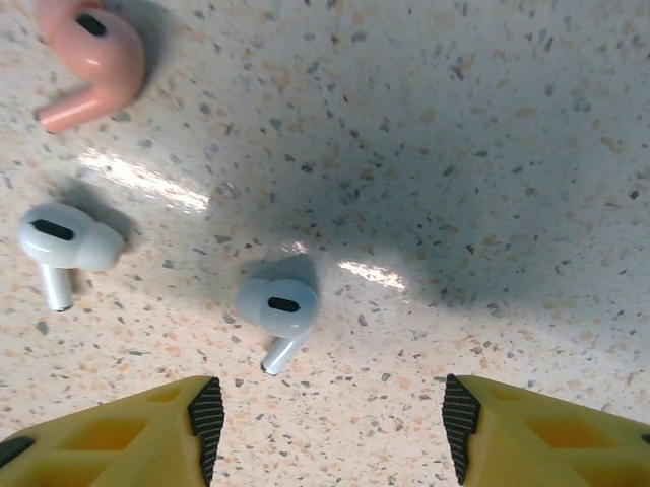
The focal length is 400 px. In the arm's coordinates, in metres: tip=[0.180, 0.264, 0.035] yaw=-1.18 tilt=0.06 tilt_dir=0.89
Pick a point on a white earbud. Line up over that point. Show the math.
White earbud: pixel (276, 307)
Going straight down, the gripper lands at: (334, 331)
Offset right in the picture ≈ -0.015 m
Offset up in the picture ≈ 0.015 m
Picture right, in the arm's axes = (cos(yaw), sin(yaw)) = (cos(-1.18), sin(-1.18)) = (0.381, -0.925)
Picture up, in the arm's axes = (-sin(yaw), cos(yaw)) = (0.925, 0.381)
Move = offset right × picture right + offset up × picture up = -0.015 × (0.381, -0.925) + 0.015 × (0.925, 0.381) = (0.008, 0.020) m
Target = tip + move = (0.180, 0.264) + (0.008, 0.020) = (0.188, 0.284) m
Distance to move = √(0.008² + 0.020²) = 0.022 m
Lined up before the move (within 0.02 m)? 0.022 ≥ 0.02, so no
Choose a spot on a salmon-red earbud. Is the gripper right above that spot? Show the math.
Salmon-red earbud: pixel (91, 56)
Going straight down, the gripper lands at: (334, 331)
Offset right in the picture ≈ -0.045 m
Offset up in the picture ≈ 0.074 m
Picture right, in the arm's axes = (cos(yaw), sin(yaw)) = (cos(-1.18), sin(-1.18)) = (0.381, -0.925)
Picture up, in the arm's axes = (-sin(yaw), cos(yaw)) = (0.925, 0.381)
Move = offset right × picture right + offset up × picture up = -0.045 × (0.381, -0.925) + 0.074 × (0.925, 0.381) = (0.051, 0.070) m
Target = tip + move = (0.180, 0.264) + (0.051, 0.070) = (0.231, 0.334) m
Distance to move = √(0.051² + 0.070²) = 0.087 m
Lined up (within 0.02 m)? 0.087 ≥ 0.02, so no
